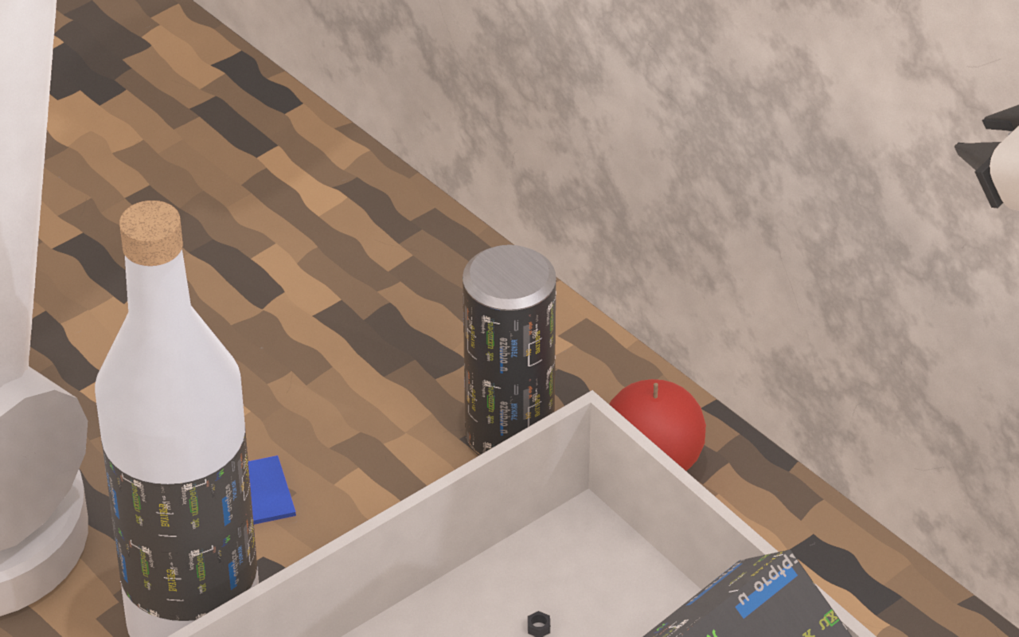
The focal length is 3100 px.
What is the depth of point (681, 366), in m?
2.28
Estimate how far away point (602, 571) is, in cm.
176.8
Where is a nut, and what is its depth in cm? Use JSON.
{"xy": [539, 619], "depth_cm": 173.8}
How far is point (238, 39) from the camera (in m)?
2.12
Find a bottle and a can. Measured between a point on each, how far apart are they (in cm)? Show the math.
Bottle: at (173, 442), depth ≈ 159.6 cm
Can: at (508, 343), depth ≈ 175.8 cm
Gap across the image ≈ 17.9 cm
Depth gap = 175.8 − 159.6 = 16.2 cm
Distance = √(gap across the image² + depth gap²) = √(17.9² + 16.2²) = 24.1 cm
